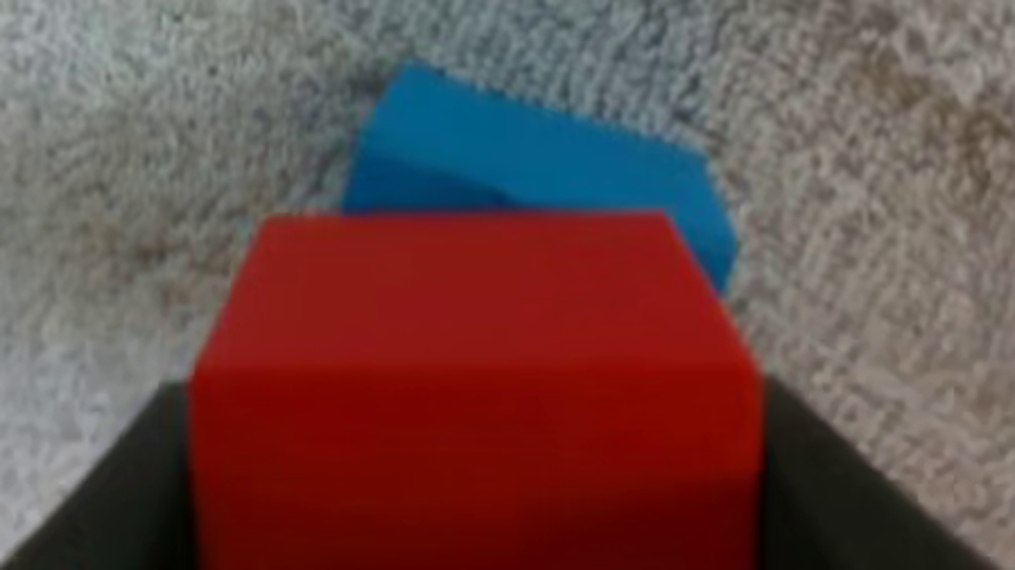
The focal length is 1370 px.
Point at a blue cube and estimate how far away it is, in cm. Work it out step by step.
Location: (534, 170)
Edge pixels: (360, 133), (727, 210)
Apparent size = sqrt((727 - 360)^2 + (210 - 133)^2) = 375 px
Real size ≈ 4.2 cm
Depth = focal length * real size / apparent size = 1370 * 4.2 / 375 = 15.3 cm
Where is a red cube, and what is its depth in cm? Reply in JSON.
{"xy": [478, 455], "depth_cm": 10.2}
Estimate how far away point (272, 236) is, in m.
0.137
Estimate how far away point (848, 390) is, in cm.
18.5
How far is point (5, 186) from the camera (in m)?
0.194
